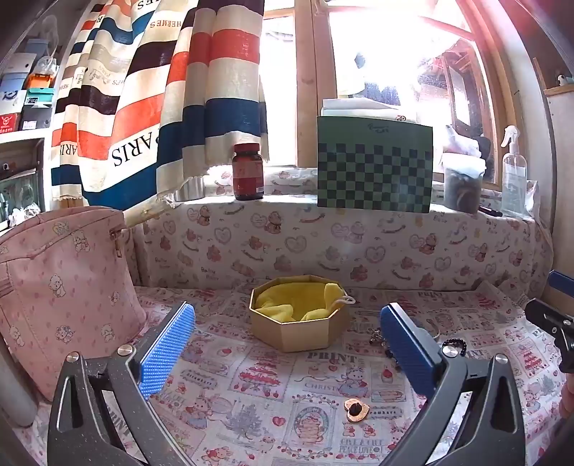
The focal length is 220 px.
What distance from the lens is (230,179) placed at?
46.9cm

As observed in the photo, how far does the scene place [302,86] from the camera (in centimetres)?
42.5

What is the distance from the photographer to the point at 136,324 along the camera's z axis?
238 mm

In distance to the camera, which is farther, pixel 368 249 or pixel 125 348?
pixel 368 249

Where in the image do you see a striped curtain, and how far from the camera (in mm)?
[154,89], 311 mm

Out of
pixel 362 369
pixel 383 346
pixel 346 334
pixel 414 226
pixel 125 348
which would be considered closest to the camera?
pixel 125 348

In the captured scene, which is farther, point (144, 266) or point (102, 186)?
point (144, 266)

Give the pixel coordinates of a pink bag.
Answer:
(65, 287)

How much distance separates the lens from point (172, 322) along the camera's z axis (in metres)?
0.082

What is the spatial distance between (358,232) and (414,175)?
12.6 cm

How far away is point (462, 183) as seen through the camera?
29.1 cm

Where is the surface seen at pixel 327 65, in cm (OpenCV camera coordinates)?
(9.8, -41.7, 39.9)

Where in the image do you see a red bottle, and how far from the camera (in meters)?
(248, 171), 0.367 meters

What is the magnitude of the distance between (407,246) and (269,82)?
52.2 centimetres

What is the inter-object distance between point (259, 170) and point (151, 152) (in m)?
0.236

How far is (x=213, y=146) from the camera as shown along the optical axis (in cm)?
32.1

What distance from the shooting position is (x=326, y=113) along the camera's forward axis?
0.297m

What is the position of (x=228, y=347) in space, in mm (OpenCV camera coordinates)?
(-66, 125, 226)

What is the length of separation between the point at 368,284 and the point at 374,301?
0.143 ft

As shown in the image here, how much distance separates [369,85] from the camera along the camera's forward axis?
0.679m
